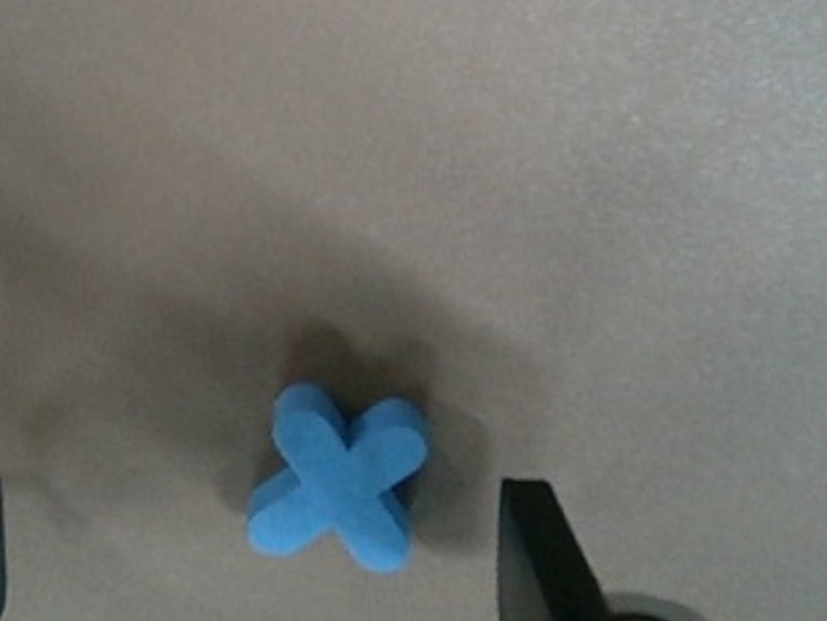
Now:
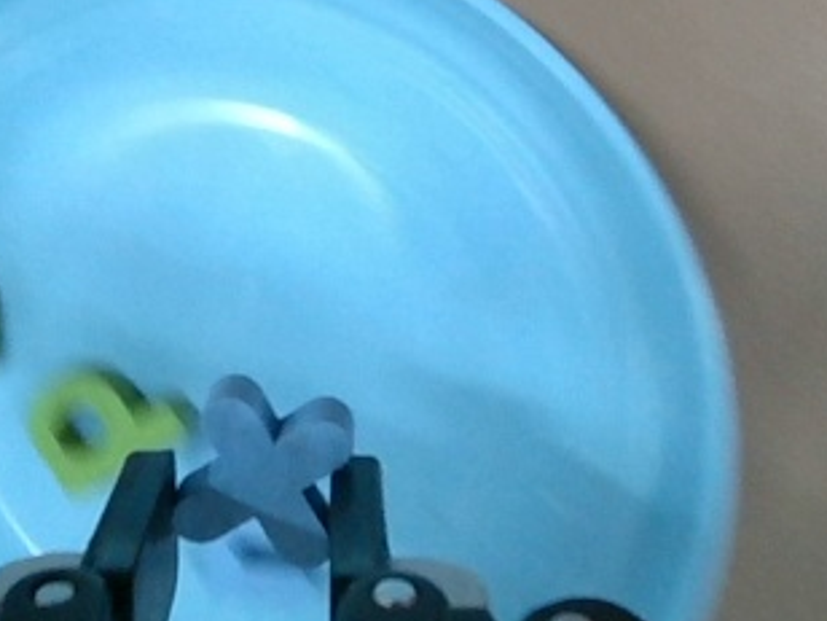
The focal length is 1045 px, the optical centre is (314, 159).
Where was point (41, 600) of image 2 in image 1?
on the gripper
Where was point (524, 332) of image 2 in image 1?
out of view
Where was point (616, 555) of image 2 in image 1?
out of view
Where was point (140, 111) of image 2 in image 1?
out of view
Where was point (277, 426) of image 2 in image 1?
moved
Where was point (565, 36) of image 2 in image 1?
out of view
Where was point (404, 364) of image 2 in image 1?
out of view
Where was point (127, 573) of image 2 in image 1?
on the gripper
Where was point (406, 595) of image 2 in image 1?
on the gripper
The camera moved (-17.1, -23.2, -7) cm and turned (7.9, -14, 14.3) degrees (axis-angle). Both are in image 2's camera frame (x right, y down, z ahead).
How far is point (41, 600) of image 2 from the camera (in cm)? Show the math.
Same point in image 1: it moves with the camera, so can't triangulate
Depth by eye ≈ 11.7 cm
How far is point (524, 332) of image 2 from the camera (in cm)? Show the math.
Same point in image 1: out of view, so can't triangulate
Depth by eye ≈ 20.6 cm
